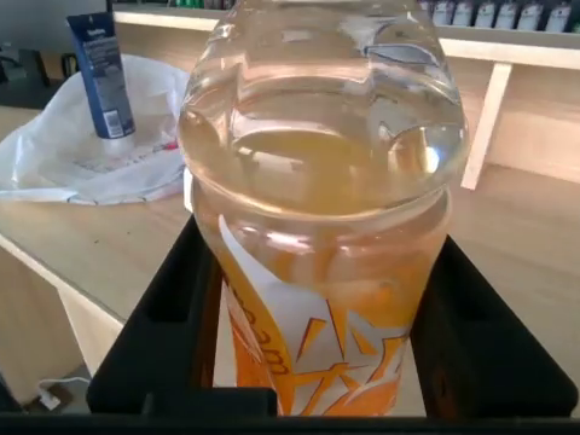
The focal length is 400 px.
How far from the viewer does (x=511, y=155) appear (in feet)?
1.764

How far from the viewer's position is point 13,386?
1236mm

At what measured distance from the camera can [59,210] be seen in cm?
47.5

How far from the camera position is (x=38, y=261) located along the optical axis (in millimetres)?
398

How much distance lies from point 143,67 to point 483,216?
55.0 cm

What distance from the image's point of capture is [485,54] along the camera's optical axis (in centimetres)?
43.7

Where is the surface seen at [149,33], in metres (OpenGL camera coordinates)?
(-0.308, 0.402, -0.854)

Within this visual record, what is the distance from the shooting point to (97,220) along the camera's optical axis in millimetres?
456

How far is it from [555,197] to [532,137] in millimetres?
84

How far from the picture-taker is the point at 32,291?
3.823ft

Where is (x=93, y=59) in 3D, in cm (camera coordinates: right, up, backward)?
(-27.5, 22.0, -54.4)

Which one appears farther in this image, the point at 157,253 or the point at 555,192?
the point at 555,192

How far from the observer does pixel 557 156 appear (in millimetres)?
509

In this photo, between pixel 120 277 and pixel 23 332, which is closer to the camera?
pixel 120 277

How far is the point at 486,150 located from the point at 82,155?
57.1 centimetres

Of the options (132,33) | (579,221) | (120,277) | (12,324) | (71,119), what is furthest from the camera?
(12,324)

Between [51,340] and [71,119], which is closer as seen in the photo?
[71,119]

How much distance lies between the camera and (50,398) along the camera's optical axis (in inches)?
51.75

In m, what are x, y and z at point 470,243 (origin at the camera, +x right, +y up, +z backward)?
(0.186, -0.027, -0.415)

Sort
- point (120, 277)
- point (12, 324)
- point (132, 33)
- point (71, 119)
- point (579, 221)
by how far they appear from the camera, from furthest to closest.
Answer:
point (12, 324) > point (132, 33) > point (71, 119) > point (579, 221) > point (120, 277)

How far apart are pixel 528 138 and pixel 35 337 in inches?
55.71

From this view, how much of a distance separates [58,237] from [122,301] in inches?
5.70
